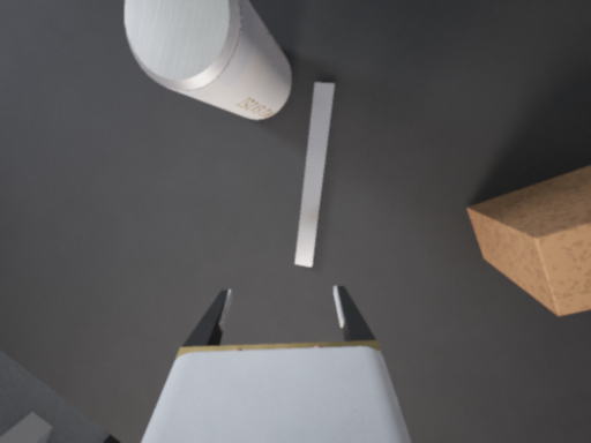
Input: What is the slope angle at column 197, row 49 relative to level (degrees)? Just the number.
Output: 0
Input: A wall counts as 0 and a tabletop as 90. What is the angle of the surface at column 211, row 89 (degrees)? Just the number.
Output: 0
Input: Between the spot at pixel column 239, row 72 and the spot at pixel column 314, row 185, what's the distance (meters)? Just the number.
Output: 0.125
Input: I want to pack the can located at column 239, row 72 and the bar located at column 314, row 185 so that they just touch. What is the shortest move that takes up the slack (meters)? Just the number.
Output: 0.021
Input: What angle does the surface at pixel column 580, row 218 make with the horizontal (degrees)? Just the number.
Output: 88
